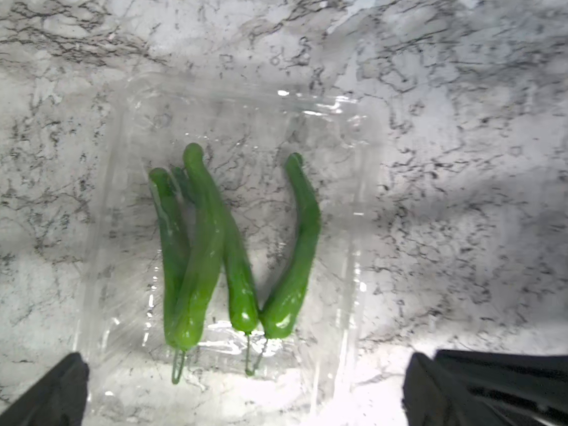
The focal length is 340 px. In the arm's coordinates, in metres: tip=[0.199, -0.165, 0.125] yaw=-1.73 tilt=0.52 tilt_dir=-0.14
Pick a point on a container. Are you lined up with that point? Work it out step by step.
Container: pixel (222, 422)
Going straight down, the gripper lands at: (237, 281)
Gap right in the image ≈ -0.010 m
Gap up in the image ≈ -0.086 m
Image right, in the arm's axes = (cos(yaw), sin(yaw)) = (cos(-1.73), sin(-1.73)) = (-0.159, -0.987)
Image up, in the arm's axes = (-sin(yaw), cos(yaw)) = (0.987, -0.159)
Move = gap right · image right + gap up · image up = -0.010 · (-0.159, -0.987) + (-0.086) · (0.987, -0.159) = (-0.083, 0.024) m
Target = tip + move = (0.199, -0.165) + (-0.083, 0.024) = (0.116, -0.141) m
Distance to move = √((-0.083)² + 0.024²) = 0.086 m
Lined up (within 0.02 m)? 0.086 ≥ 0.02, so no
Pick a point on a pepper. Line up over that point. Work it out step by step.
Pepper: pixel (205, 261)
Going straight down, the gripper lands at: (237, 281)
Gap right in the image ≈ -0.017 m
Gap up in the image ≈ 0.012 m
Image right, in the arm's axes = (cos(yaw), sin(yaw)) = (cos(-1.73), sin(-1.73)) = (-0.159, -0.987)
Image up, in the arm's axes = (-sin(yaw), cos(yaw)) = (0.987, -0.159)
Move = gap right · image right + gap up · image up = -0.017 · (-0.159, -0.987) + 0.012 · (0.987, -0.159) = (0.015, 0.015) m
Target = tip + move = (0.199, -0.165) + (0.015, 0.015) = (0.214, -0.150) m
Distance to move = √(0.015² + 0.015²) = 0.021 m
Already lined up (within 0.02 m)? 0.021 ≥ 0.02, so no
